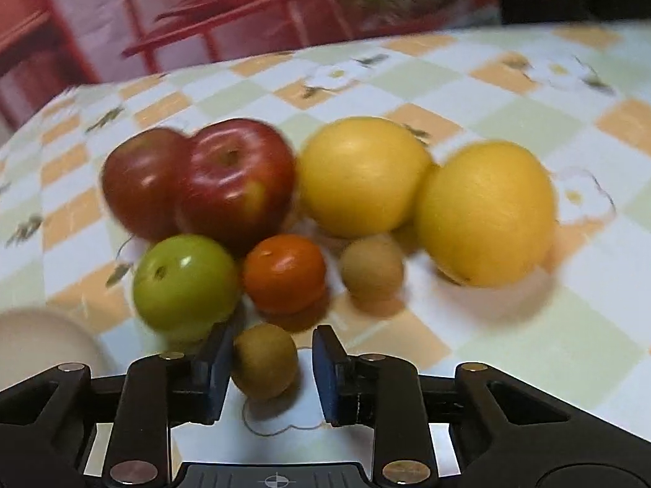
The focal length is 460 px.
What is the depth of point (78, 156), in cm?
41.1
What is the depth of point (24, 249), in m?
0.319
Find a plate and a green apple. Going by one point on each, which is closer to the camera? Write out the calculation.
Plate: pixel (8, 353), depth ≈ 21.6 cm
Green apple: pixel (184, 279), depth ≈ 18.0 cm
Depths: 18.0 < 21.6
Answer: green apple
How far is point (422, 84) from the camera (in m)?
0.308
